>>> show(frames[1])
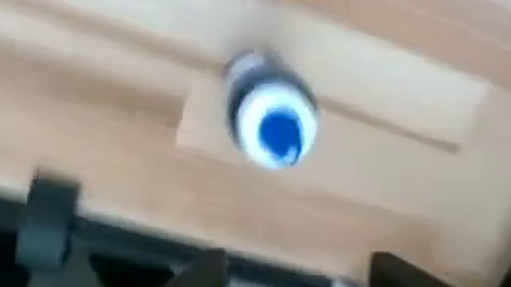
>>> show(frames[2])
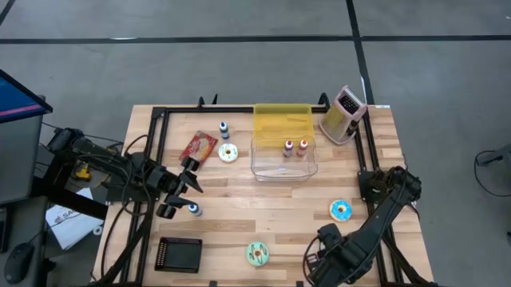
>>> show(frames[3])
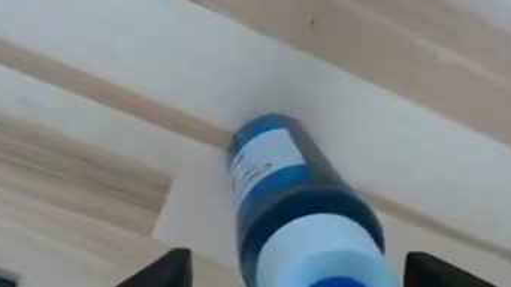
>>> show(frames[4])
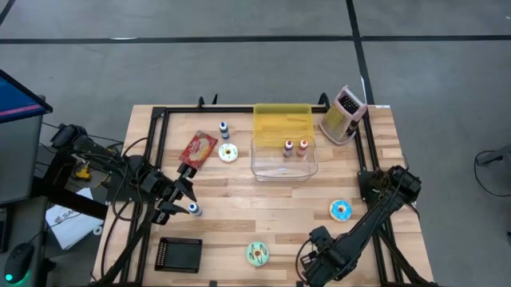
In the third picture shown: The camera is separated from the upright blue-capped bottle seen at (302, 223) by 4 in.
